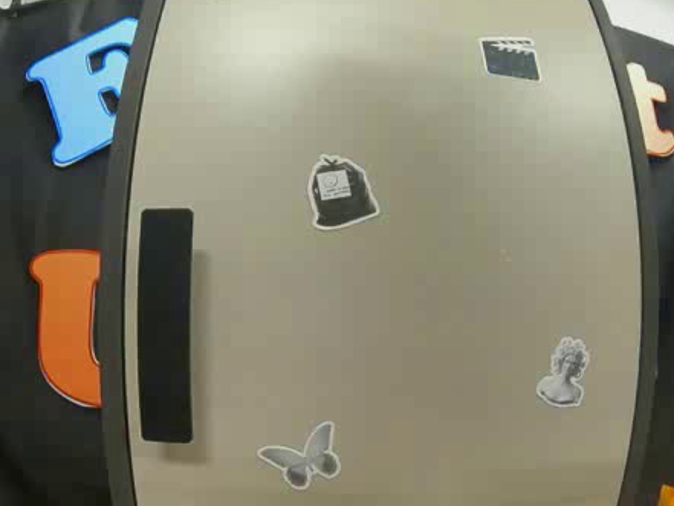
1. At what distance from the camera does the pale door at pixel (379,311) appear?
290 mm
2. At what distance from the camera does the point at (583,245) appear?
306 mm
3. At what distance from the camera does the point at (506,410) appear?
285 mm
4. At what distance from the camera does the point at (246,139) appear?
301 mm
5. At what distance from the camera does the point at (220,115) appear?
303 mm
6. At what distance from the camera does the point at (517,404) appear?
286 mm
